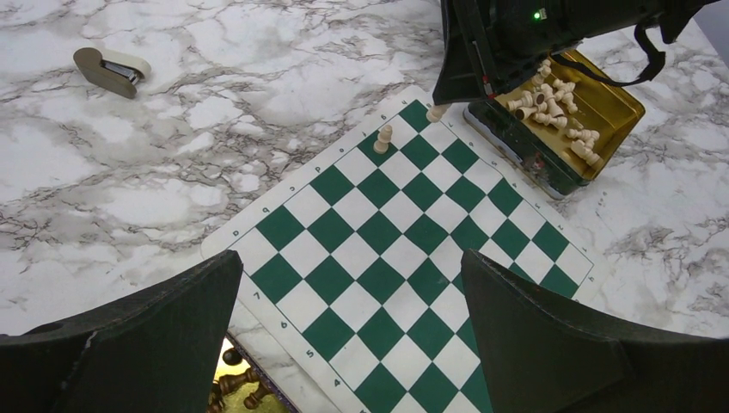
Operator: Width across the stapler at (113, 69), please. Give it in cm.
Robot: 4.2
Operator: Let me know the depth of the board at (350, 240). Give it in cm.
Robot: 39.3
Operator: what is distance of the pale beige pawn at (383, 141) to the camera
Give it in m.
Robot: 0.422
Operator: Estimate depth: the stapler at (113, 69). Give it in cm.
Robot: 39.2
